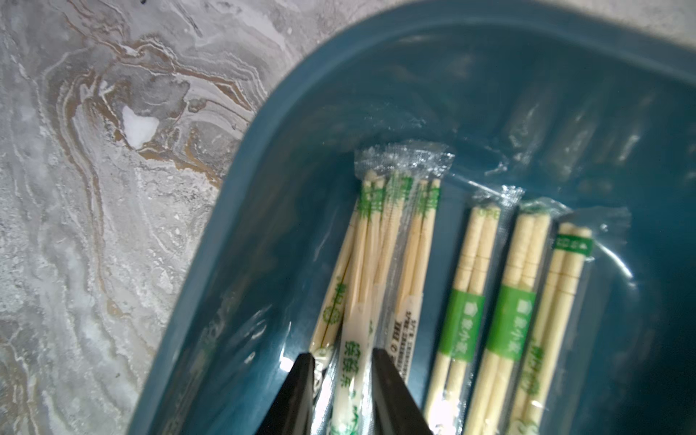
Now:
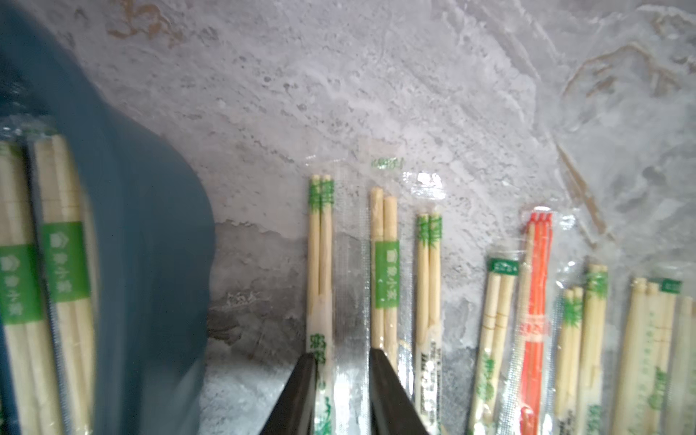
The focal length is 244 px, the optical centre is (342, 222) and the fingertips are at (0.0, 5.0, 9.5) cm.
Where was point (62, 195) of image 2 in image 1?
[528, 266]
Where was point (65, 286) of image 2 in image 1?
[516, 347]
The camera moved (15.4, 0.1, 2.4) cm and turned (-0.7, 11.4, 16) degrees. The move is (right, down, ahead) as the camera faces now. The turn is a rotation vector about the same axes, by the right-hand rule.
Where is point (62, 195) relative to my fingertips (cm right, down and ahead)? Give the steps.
Same point in image 1: (528, 266)
Lens distortion: small
Corrected for the turn = (528, 266) rotated by (0.7, -11.4, -16) degrees = (465, 218)
Disparity in x = 465 - 62 = 403 px
Pixels from centre = 465 - 342 = 123 px
Depth = (focal length * move right - pixels from centre * move ahead) / disparity = (244 * 15.4 - 123 * 2.4) / 403 = (3757.6 - 295.2) / 403 = 3462.4 / 403 = 8.6 cm
Right of the camera = (x - centre x) * depth / focal length = (62 - 342) * 8.6 / 244 = -9.9 cm
Down from the camera = (y - centre y) * depth / focal length = (195 - 222) * 8.6 / 244 = -1.0 cm
From the fingertips = (right, down, depth) - fingertips = (-9.9, -1.0, 8.6) - (0.0, 5.0, 9.5) = (-9.9, -6.0, -0.9) cm
Is that point where the fingertips would close? no
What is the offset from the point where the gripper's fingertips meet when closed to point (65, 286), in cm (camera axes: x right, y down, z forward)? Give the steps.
Same point in image 1: (516, 347)
Lens distortion: small
Corrected for the turn = (516, 347) rotated by (0.7, -11.4, -16) degrees = (474, 289)
Disparity in x = 474 - 65 = 409 px
Pixels from centre = 474 - 342 = 132 px
Depth = (focal length * move right - pixels from centre * move ahead) / disparity = (244 * 15.4 - 132 * 2.4) / 409 = (3757.6 - 316.8) / 409 = 3440.8 / 409 = 8.4 cm
Right of the camera = (x - centre x) * depth / focal length = (65 - 342) * 8.4 / 244 = -9.5 cm
Down from the camera = (y - centre y) * depth / focal length = (286 - 222) * 8.4 / 244 = 2.2 cm
From the fingertips = (right, down, depth) - fingertips = (-9.5, 2.2, 8.4) - (0.0, 5.0, 9.5) = (-9.5, -2.8, -1.1) cm
Is that point where the fingertips would close? no
